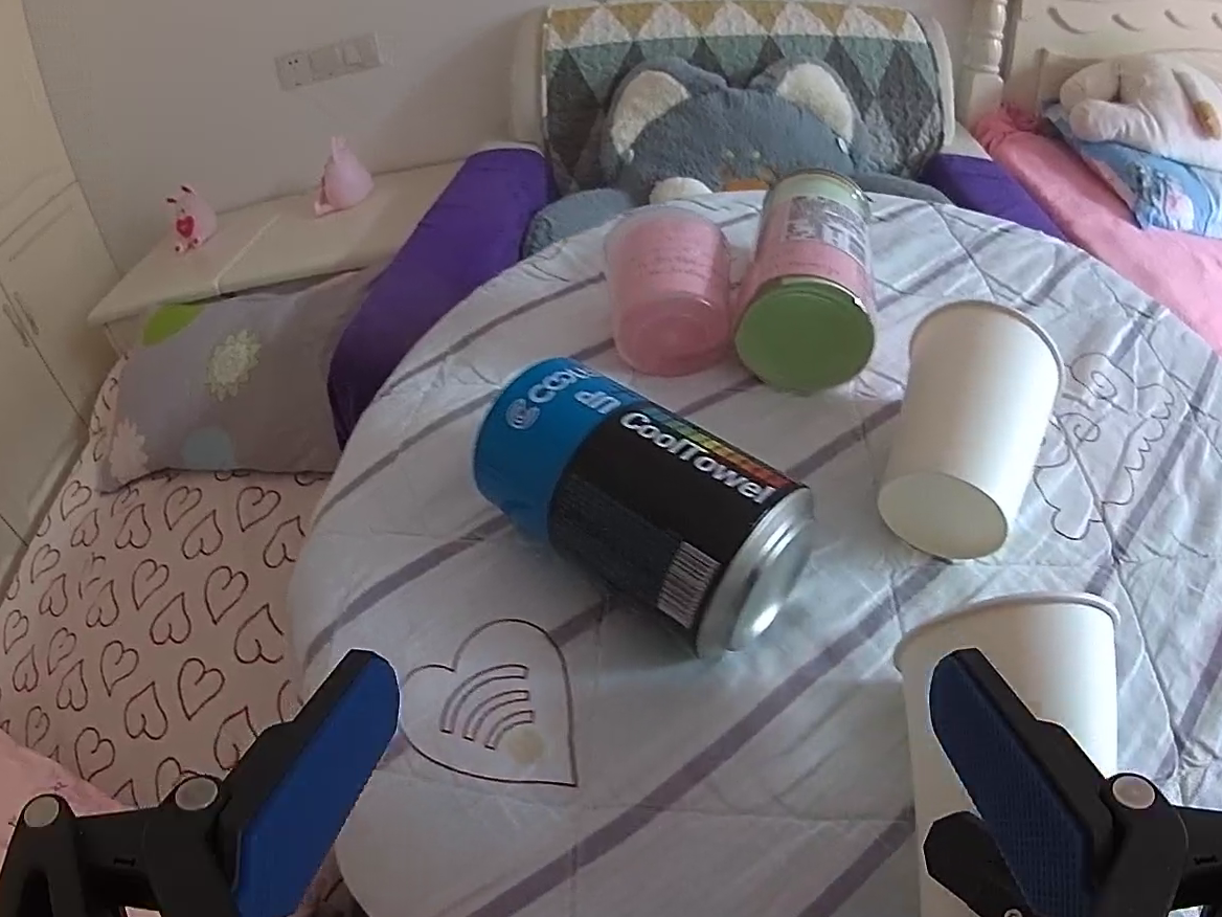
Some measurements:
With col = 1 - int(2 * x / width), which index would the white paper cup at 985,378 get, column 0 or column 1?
column 0
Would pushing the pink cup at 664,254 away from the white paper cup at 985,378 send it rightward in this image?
no
